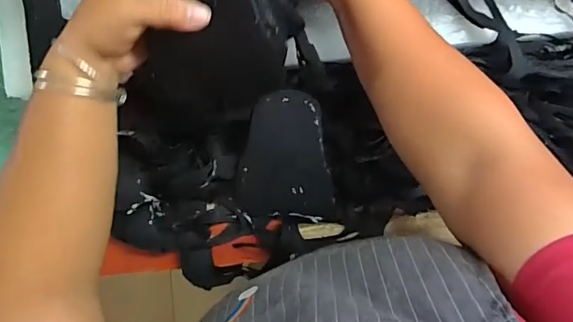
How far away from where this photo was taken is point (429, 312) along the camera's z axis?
0.254 m

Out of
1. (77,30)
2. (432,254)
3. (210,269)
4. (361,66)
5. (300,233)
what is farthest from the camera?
(210,269)

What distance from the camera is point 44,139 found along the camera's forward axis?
0.348 metres

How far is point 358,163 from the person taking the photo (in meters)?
0.486

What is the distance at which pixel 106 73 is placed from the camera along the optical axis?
370mm

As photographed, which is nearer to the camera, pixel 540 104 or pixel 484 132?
pixel 484 132

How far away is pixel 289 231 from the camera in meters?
0.484

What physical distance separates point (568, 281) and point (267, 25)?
262mm

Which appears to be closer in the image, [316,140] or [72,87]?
[72,87]

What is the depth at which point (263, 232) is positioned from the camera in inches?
20.10

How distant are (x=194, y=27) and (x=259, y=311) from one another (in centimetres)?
21.1

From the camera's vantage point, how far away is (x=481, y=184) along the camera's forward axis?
1.054 feet

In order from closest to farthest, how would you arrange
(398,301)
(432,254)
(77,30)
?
(398,301) < (432,254) < (77,30)

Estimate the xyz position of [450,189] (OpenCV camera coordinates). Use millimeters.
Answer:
(128, 22, 351)

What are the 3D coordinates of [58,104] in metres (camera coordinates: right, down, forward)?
(-0.181, -0.045, 0.357)

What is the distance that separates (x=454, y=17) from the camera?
482mm

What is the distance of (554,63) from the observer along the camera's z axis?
0.477m

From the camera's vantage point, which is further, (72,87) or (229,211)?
(229,211)

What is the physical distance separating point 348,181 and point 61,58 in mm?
295

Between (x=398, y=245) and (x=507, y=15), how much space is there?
0.303 meters

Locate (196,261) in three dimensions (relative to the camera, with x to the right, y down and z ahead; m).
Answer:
(-0.104, 0.117, 0.523)

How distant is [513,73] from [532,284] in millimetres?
280

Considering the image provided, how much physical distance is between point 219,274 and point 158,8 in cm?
32.7
